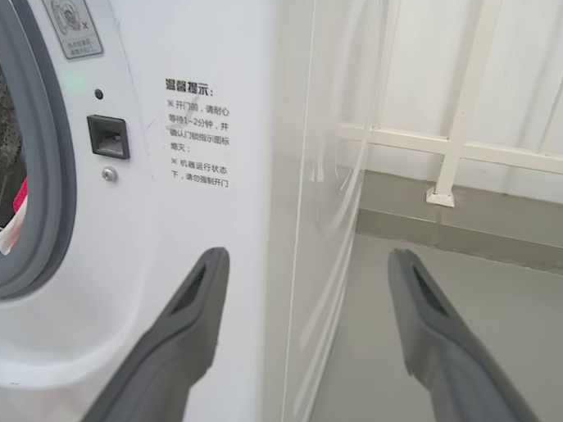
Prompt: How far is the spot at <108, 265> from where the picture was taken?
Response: 267 millimetres

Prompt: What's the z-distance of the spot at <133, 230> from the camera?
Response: 244 millimetres

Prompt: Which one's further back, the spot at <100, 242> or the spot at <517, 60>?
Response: The spot at <517, 60>

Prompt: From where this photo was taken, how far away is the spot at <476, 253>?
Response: 1015 millimetres

